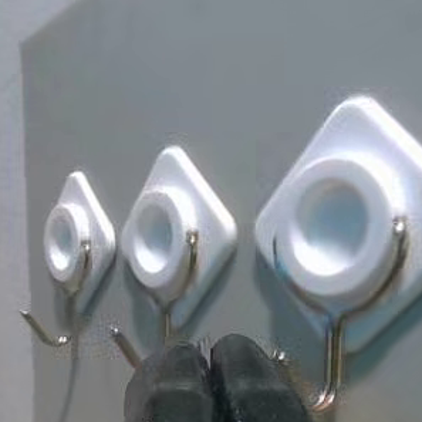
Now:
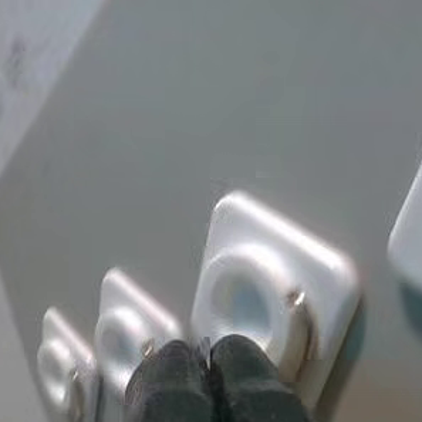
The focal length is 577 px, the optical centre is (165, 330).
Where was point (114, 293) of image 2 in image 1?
[170, 170]
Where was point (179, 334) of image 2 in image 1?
[233, 232]
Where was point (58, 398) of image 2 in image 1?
[58, 266]
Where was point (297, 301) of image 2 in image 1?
[398, 228]
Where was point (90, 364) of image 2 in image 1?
[109, 240]
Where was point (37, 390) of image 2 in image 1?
[31, 251]
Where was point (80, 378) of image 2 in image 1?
[92, 252]
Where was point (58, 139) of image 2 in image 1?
out of view
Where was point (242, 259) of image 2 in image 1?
[352, 168]
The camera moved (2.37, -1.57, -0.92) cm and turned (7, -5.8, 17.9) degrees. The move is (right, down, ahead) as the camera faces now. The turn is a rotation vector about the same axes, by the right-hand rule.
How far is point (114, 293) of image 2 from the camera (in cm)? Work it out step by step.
In image 1: (170, 170)
Lens distortion: small
Corrected for the turn = (170, 170) rotated by (-7, 5.8, -17.9) degrees = (189, 240)
Parallax in x = 189 - 114 = 75 px
Pixels from centre = 189 - 165 = 24 px
Depth = (focal length * move right - pixels from centre * move ahead) / parallax = (577 * 2.37 - 24 * (-0.92)) / 75 = (1367.49 - (-22.08)) / 75 = 1389.57 / 75 = 18.5 cm
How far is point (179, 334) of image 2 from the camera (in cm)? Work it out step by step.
In image 1: (233, 232)
Lens distortion: small
Corrected for the turn = (233, 232) rotated by (-7, 5.8, -17.9) degrees = (268, 276)
Parallax in x = 268 - 179 = 89 px
Pixels from centre = 268 - 165 = 103 px
Depth = (focal length * move right - pixels from centre * move ahead) / parallax = (577 * 2.37 - 103 * (-0.92)) / 89 = (1367.49 - (-94.76)) / 89 = 1462.25 / 89 = 16.4 cm
